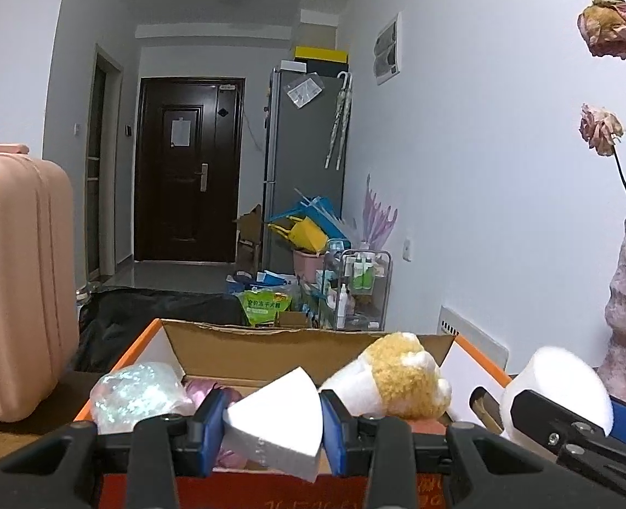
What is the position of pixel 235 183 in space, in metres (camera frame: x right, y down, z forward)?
(-0.860, -0.815, 4.563)

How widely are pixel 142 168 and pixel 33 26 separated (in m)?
2.48

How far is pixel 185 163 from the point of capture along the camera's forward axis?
441.0cm

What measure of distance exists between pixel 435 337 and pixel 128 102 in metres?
4.33

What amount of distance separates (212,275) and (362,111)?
2.39 metres

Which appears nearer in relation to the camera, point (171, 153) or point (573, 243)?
point (573, 243)

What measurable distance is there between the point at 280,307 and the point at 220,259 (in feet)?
7.70

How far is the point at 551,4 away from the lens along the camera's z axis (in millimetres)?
801

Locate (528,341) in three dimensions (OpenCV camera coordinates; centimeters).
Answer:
(56.7, 21.0, 94.6)

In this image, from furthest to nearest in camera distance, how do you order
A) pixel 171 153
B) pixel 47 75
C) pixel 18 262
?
pixel 171 153 → pixel 47 75 → pixel 18 262

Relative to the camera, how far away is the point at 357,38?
8.736 feet

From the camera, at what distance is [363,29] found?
99.13 inches

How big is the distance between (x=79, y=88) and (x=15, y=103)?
2.187ft

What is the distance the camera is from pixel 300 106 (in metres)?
2.79

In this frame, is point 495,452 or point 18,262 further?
point 18,262

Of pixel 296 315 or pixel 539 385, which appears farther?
pixel 296 315

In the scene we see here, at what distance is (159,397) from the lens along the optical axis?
214mm

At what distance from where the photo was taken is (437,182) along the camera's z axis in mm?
1534

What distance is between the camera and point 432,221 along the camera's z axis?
1.57 meters

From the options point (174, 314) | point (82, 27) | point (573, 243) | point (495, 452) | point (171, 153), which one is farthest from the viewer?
point (171, 153)

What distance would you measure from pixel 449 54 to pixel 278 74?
162.9 centimetres

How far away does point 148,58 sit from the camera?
13.289 feet

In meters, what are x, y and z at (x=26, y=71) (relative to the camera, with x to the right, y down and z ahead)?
(-1.755, -1.236, 1.943)
